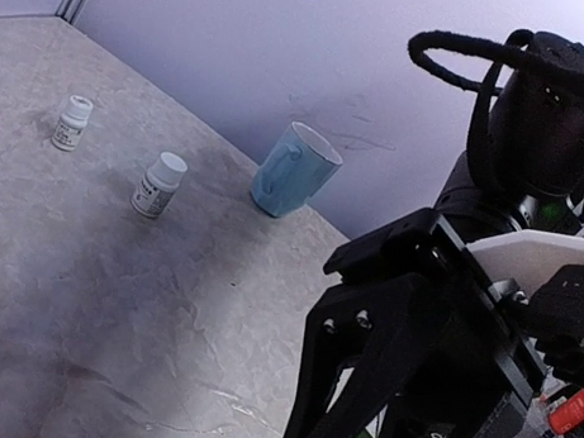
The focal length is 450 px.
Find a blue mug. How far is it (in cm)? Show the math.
Pixel: (302, 161)
Opposite edges: (270, 154), (315, 192)
Apparent span = sqrt((315 - 270)^2 + (192 - 154)^2) = 59 px
True span: about 7.5 cm
Distance = focal length * true span / apparent span = 450 * 7.5 / 59 = 57.2 cm
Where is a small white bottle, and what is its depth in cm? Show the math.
Pixel: (158, 184)
Opposite edges: (140, 213), (177, 155)
Apparent span = sqrt((177 - 140)^2 + (213 - 155)^2) = 69 px
True span: about 6.6 cm
Distance = focal length * true span / apparent span = 450 * 6.6 / 69 = 43.0 cm
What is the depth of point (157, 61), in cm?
73.9
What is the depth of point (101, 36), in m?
0.748
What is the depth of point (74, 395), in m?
0.257
